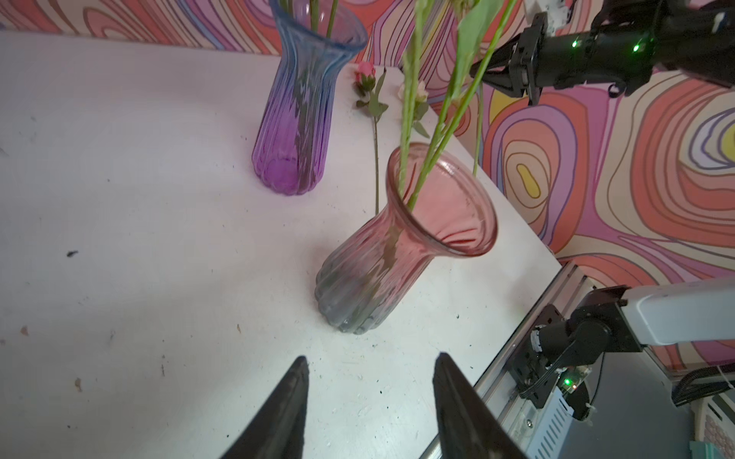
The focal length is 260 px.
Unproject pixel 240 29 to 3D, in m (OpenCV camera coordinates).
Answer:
(-0.272, -0.384, 0.536)

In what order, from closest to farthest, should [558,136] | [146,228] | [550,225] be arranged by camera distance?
[146,228] → [558,136] → [550,225]

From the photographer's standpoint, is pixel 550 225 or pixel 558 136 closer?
pixel 558 136

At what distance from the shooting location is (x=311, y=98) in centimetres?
29.3

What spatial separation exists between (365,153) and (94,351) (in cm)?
45.0

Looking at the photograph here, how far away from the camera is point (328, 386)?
0.289m

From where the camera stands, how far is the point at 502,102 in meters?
0.677

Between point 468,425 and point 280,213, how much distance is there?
0.354 m

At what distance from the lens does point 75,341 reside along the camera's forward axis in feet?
0.744

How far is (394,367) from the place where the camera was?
329 millimetres

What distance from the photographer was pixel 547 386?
395 millimetres

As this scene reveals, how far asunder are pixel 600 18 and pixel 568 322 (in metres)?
0.380

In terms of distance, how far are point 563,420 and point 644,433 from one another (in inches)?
7.58

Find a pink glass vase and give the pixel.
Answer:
(397,254)

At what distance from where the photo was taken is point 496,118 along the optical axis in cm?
69.7

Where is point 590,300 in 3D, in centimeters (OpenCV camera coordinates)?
(31.5, 10.0, 36.6)

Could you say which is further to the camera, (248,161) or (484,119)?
(484,119)

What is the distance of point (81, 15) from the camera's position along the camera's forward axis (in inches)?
15.85
